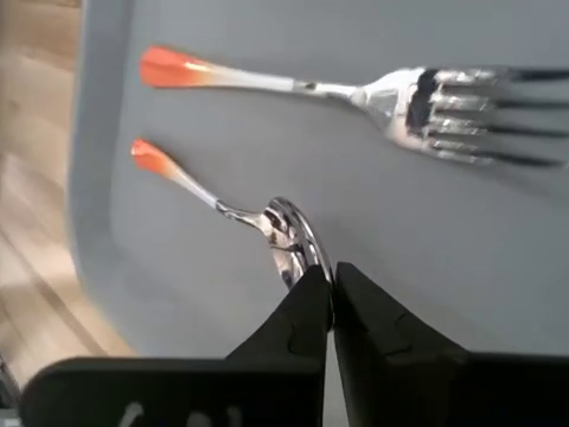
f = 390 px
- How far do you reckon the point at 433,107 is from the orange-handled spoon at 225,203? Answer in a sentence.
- The distance of the point at 433,107 from the orange-handled spoon at 225,203 is about 3.9 in.
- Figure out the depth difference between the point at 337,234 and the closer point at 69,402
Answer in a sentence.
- From the viewpoint, the point at 337,234 is farther than the point at 69,402 by approximately 4.2 in.
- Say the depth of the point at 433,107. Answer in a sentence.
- The camera sees the point at 433,107 at a depth of 4.6 in.
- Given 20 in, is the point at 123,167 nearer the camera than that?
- Yes.
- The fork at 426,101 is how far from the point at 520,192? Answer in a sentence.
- The point at 520,192 and the fork at 426,101 sit about 1.5 in from each other.
